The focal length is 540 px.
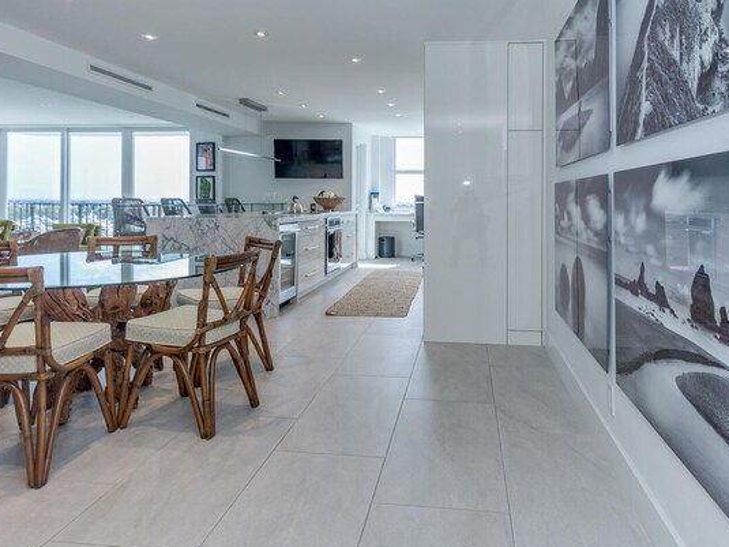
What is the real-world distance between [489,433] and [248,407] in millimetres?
1247

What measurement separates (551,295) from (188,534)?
2.97 metres

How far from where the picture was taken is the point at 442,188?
13.9 feet

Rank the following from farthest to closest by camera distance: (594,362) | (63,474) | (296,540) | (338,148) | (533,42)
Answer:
1. (338,148)
2. (533,42)
3. (594,362)
4. (63,474)
5. (296,540)

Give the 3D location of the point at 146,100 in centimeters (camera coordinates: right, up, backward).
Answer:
(-262, 208, -639)

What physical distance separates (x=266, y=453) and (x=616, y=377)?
1.46 m

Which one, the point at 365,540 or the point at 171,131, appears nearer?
the point at 365,540

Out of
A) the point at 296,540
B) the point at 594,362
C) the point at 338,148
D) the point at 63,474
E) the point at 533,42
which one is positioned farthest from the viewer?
the point at 338,148

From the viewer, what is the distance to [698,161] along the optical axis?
4.32ft

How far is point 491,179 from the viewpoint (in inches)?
165

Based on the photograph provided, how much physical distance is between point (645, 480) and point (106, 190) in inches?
413

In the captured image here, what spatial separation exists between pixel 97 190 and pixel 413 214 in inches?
243

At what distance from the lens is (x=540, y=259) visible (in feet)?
13.6

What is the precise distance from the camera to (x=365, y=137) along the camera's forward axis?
1065cm

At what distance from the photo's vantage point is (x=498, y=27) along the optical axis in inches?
164

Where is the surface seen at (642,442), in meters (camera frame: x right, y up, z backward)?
(0.94, -0.57, -1.83)

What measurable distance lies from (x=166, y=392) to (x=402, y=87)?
488 cm

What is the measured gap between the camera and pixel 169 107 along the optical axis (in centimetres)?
684

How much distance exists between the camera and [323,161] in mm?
9499

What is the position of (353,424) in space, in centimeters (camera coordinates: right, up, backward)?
(-5, -74, -262)

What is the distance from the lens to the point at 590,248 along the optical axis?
248 cm

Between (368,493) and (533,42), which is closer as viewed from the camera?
(368,493)

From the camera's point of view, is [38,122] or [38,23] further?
[38,122]
